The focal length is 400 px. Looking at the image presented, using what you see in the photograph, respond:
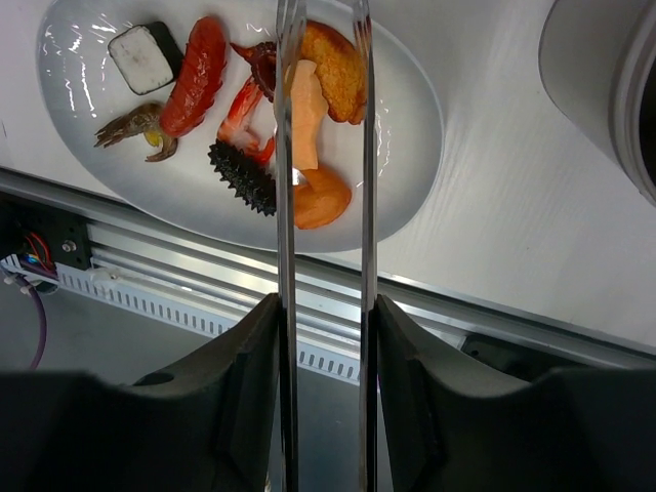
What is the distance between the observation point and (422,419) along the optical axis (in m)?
0.072

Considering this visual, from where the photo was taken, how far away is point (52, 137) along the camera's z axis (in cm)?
37.7

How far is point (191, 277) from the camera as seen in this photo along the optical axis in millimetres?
426

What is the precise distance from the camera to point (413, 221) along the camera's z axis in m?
0.329

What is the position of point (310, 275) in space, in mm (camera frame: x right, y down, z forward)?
(-21, 24, 387)

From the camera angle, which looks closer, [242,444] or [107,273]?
[242,444]

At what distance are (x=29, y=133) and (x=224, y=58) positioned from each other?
0.239 m

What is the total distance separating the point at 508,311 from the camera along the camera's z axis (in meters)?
0.356

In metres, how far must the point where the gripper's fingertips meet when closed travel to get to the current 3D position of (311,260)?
0.241

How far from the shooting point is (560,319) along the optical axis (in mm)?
341

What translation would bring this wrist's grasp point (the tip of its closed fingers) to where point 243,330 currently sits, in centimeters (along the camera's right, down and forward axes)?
(-2.2, 0.2, -4.2)

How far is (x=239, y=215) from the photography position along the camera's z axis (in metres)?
0.346

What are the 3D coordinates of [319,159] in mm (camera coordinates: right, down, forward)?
(-10, -71, 313)

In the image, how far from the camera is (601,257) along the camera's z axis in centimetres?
30.6

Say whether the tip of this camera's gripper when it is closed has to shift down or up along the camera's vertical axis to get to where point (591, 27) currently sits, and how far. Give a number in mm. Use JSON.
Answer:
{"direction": "up", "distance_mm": 113}

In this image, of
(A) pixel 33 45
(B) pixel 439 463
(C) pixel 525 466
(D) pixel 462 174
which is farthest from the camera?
(A) pixel 33 45

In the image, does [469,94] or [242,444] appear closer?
[242,444]

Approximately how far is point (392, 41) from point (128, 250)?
1.124ft

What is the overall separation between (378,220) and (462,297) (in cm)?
12.2

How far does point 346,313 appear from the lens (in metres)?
0.396

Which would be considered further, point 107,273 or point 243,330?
point 107,273

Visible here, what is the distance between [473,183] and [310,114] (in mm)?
132

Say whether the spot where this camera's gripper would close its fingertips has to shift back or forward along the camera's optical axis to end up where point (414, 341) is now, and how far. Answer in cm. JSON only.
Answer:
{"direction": "back", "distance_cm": 5.2}

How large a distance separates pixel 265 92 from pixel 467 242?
19.4 cm

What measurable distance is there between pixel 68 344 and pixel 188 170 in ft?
1.210

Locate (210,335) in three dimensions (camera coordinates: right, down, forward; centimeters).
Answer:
(-14.1, 9.9, 46.4)

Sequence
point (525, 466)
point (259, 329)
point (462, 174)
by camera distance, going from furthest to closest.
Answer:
point (462, 174)
point (259, 329)
point (525, 466)
